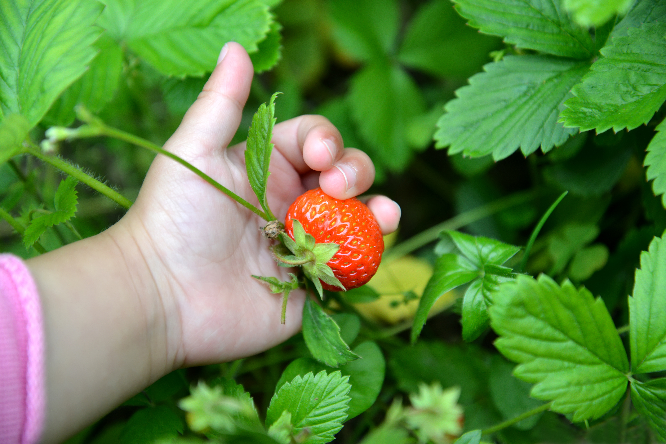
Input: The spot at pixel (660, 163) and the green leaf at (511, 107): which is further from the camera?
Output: green leaf at (511, 107)
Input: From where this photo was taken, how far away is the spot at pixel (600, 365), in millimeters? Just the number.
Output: 131
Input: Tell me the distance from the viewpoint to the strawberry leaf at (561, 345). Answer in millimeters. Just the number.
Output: 128
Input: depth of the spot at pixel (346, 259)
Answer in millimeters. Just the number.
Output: 147
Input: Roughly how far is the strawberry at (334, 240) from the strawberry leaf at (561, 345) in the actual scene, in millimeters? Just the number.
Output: 62
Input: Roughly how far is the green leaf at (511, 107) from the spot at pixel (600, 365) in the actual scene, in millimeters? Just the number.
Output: 78
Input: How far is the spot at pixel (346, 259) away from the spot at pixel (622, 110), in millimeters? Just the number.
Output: 83
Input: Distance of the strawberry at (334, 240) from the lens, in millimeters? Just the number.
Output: 147
